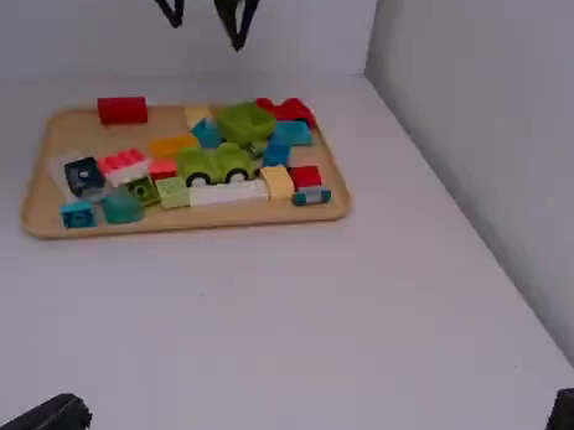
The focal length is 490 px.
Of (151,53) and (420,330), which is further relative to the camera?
(151,53)

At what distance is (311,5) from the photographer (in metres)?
0.826

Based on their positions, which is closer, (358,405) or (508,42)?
(358,405)

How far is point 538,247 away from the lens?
530mm

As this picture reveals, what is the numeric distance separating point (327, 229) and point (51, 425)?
50.8cm

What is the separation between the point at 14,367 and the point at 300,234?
0.311 metres

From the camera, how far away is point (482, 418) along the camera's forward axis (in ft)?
1.344

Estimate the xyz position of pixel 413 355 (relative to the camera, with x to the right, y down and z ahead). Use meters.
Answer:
(0.122, 0.135, 0.456)

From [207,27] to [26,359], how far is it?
1.920 ft

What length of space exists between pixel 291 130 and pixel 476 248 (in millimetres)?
301

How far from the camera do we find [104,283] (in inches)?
19.46

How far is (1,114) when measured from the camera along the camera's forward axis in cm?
71.0

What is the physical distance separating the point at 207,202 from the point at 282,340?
205 millimetres

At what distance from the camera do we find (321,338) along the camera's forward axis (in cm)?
46.2

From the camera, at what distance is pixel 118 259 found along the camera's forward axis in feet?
1.703

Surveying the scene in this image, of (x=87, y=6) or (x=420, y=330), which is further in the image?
(x=87, y=6)

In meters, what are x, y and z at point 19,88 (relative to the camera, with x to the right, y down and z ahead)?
(-0.405, -0.191, 0.771)

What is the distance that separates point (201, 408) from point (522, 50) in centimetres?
50.4

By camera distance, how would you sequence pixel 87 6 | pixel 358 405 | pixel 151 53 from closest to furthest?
pixel 358 405
pixel 87 6
pixel 151 53

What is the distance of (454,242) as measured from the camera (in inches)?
23.11

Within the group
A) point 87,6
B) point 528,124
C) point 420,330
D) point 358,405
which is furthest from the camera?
point 87,6

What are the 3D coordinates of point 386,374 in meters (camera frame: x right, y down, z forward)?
(0.092, 0.148, 0.437)

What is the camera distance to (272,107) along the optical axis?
740mm
